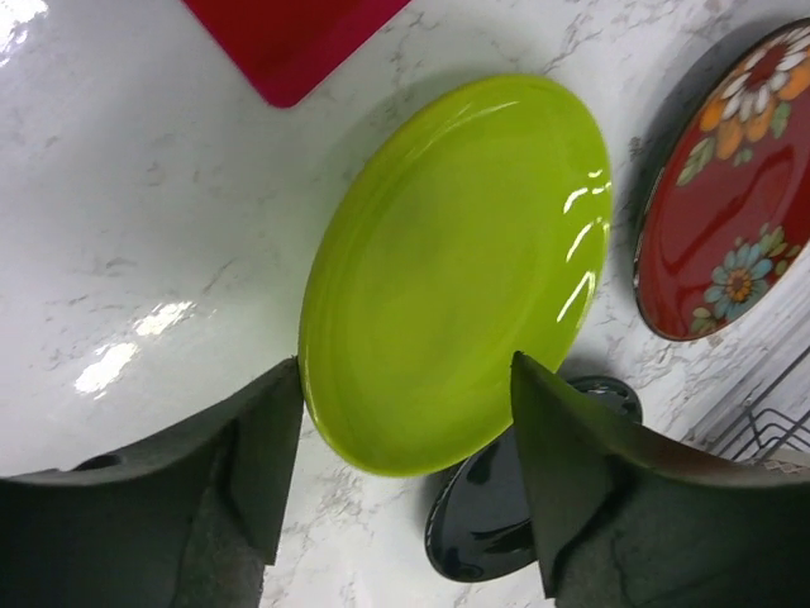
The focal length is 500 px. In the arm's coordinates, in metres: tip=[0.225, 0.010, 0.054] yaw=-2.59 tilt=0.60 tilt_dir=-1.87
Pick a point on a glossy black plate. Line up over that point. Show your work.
Glossy black plate: at (479, 541)
Where the gripper would land: (369, 324)
Offset right in the image ≈ 0.067 m
Offset up in the image ≈ -0.176 m
Image right, in the arm's axes = (cos(yaw), sin(yaw)) = (cos(-2.59), sin(-2.59)) = (-0.852, -0.524)
Image up, in the arm's axes = (-sin(yaw), cos(yaw)) = (0.524, -0.852)
Move = offset right * image right + offset up * image up = 0.067 * (-0.852, -0.524) + (-0.176) * (0.524, -0.852) = (-0.149, 0.115) m
New position = tip + move = (0.225, 0.010) + (-0.149, 0.115) = (0.076, 0.125) m
Distance to move = sqrt((-0.149)^2 + 0.115^2) = 0.188 m
Lined up already (within 0.02 m)? 0.188 >= 0.02, so no
